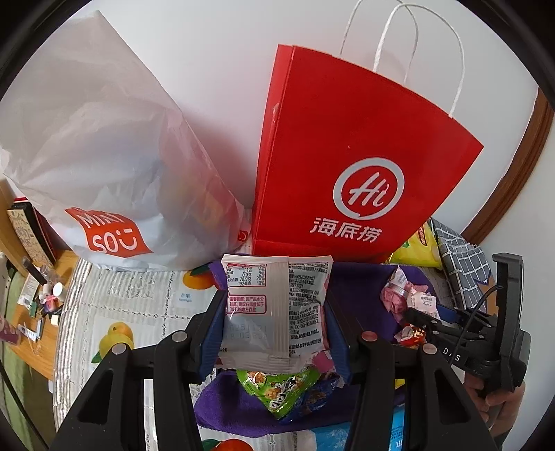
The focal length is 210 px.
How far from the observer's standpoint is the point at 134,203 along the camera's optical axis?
140mm

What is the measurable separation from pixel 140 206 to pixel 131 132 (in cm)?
6.0

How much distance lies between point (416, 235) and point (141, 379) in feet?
1.449

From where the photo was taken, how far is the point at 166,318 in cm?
22.8

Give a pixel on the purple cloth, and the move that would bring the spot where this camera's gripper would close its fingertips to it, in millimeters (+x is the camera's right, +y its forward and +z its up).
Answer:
[243, 409], offset (-32, 42, -145)

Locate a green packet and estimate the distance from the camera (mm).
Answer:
[278, 389], 164 mm

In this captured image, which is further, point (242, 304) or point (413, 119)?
point (413, 119)

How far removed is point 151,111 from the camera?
4.52 inches

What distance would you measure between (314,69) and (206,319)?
0.548ft

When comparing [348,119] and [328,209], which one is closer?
[348,119]

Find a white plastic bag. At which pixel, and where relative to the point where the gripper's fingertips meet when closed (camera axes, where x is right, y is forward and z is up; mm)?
(104,149), offset (-112, -32, 95)

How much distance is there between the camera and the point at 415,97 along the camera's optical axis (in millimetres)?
116

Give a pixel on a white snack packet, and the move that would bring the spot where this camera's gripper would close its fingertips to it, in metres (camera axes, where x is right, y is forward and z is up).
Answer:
[274, 305], offset (0.001, -0.029, 0.003)

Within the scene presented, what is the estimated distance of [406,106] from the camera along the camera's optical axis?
125mm

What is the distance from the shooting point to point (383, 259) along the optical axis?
31.0 cm

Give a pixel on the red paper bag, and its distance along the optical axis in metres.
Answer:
(350, 167), 0.182 metres

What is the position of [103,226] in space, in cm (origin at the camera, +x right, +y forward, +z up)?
(-18.0, 17.2, 1.5)

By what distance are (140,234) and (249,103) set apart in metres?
0.208

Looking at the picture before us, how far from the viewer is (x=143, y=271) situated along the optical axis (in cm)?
25.7

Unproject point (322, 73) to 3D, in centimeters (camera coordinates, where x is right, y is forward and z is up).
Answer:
(3.5, 11.3, 11.8)

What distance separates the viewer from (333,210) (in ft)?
0.748

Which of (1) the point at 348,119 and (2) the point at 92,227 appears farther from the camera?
(2) the point at 92,227
